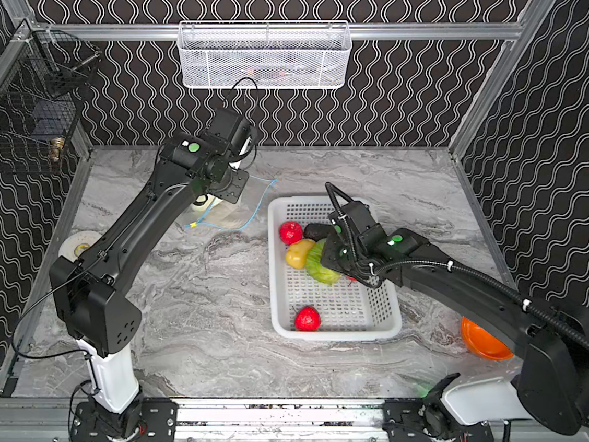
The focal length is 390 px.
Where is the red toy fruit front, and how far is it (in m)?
(307, 318), 0.833 m
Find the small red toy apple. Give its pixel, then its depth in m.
(291, 232), 0.971 m
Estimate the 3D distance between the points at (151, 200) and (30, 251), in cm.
64.5
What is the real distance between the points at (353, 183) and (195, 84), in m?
0.539
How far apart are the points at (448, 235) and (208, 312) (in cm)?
65.7
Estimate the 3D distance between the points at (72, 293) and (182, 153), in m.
0.233
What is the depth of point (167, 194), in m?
0.515
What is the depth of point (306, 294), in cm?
92.3
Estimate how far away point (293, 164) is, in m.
1.192
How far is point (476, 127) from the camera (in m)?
1.164
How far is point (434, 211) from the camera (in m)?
1.082
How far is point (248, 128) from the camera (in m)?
0.641
